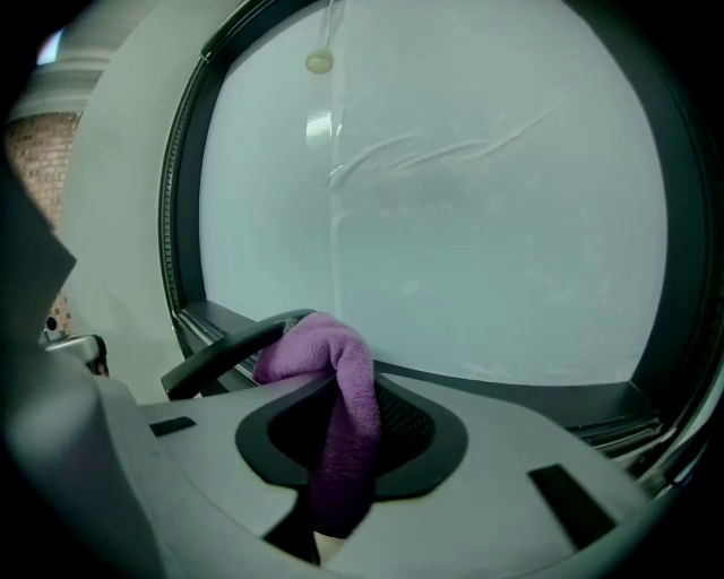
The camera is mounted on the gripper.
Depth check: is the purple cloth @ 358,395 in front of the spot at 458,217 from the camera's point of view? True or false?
true
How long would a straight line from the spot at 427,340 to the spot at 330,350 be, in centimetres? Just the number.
9
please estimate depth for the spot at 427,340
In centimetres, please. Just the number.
15
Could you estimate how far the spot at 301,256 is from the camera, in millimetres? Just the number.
186
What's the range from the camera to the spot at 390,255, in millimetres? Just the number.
145
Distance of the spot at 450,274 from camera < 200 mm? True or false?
true
